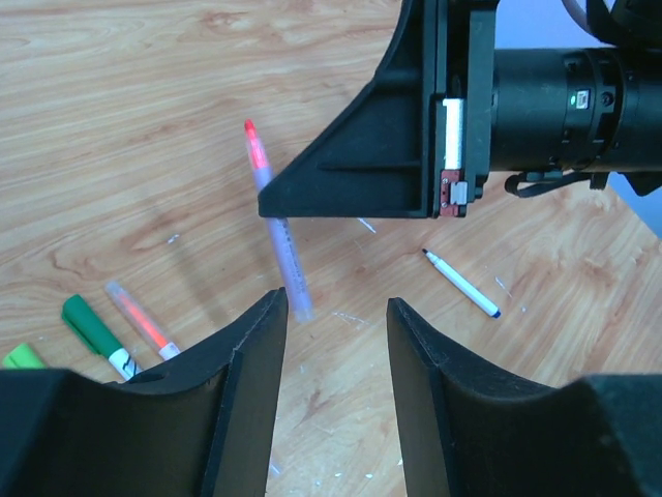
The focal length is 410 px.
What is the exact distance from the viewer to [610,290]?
43.7 centimetres

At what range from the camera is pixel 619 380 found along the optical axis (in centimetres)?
3.4

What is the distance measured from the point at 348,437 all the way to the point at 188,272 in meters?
0.15

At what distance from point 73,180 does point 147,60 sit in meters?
0.14

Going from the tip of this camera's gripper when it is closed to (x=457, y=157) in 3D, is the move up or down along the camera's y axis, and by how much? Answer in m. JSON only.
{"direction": "up", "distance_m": 0.058}

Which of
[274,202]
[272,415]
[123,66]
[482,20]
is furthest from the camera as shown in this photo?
[123,66]

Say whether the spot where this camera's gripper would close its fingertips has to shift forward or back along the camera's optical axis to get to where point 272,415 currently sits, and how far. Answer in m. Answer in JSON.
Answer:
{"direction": "back", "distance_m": 0.025}

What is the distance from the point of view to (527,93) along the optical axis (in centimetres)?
16.8

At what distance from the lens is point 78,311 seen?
0.755 feet

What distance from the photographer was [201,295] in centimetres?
27.2

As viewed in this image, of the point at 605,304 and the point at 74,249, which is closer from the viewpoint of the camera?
the point at 74,249

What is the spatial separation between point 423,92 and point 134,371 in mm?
212

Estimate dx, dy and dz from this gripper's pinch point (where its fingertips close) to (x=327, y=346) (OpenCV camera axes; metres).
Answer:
(-0.006, 0.048, 0.138)

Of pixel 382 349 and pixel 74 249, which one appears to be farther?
pixel 382 349

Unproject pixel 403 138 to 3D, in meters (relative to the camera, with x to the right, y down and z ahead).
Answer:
(0.030, -0.052, 0.185)

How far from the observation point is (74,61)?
12.61 inches

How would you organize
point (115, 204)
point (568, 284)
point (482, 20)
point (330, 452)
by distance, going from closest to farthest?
point (482, 20) < point (330, 452) < point (115, 204) < point (568, 284)

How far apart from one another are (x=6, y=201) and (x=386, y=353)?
0.27 metres

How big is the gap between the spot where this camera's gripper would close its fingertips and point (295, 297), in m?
0.06

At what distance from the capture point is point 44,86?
300 mm

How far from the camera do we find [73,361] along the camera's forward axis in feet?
0.74

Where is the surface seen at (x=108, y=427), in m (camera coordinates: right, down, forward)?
(-0.026, 0.019, 0.044)

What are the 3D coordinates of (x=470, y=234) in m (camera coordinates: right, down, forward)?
(0.130, -0.017, 0.396)

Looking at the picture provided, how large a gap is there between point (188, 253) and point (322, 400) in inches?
5.36

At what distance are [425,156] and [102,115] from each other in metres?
0.26

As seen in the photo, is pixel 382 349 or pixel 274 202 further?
pixel 382 349

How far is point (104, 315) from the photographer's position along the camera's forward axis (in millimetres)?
244
